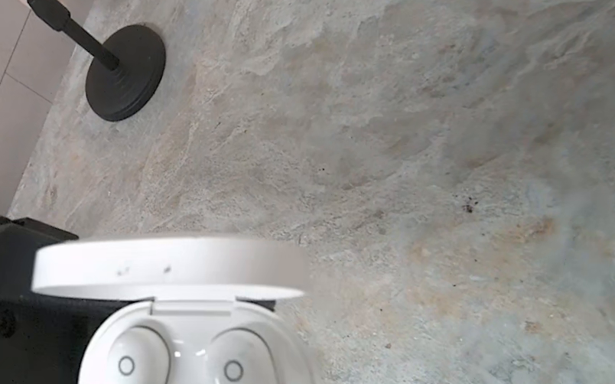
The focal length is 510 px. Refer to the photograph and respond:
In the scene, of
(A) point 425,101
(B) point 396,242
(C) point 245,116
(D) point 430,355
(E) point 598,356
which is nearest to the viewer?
(E) point 598,356

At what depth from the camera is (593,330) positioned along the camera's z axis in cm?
37.3

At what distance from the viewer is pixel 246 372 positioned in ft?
0.349

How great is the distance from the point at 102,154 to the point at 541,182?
43.0cm

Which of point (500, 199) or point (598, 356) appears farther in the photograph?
point (500, 199)

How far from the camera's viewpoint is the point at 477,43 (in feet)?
1.492

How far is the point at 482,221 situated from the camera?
414 mm

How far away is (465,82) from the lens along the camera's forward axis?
17.69 inches

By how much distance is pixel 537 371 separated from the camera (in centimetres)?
37.5

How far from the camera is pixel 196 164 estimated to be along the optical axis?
520 mm

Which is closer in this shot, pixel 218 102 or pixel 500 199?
pixel 500 199

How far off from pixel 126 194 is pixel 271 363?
1.568 feet

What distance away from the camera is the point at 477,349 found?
389 millimetres

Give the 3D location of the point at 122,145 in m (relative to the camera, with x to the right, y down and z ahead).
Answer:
(-0.217, -0.050, 0.569)

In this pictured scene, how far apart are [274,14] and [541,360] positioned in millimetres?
360

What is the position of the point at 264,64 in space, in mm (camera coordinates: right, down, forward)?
(-48, -118, 526)

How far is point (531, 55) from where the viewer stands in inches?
17.23

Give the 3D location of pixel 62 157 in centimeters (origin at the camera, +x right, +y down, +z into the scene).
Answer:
(-31.1, -4.1, 60.1)

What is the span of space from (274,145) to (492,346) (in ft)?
0.749

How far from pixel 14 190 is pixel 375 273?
55.5 cm

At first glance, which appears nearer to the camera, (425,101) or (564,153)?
(564,153)

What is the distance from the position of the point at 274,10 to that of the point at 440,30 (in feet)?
0.535

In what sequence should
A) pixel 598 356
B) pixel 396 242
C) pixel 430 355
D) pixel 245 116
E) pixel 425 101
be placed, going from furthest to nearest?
pixel 245 116 > pixel 425 101 > pixel 396 242 > pixel 430 355 > pixel 598 356
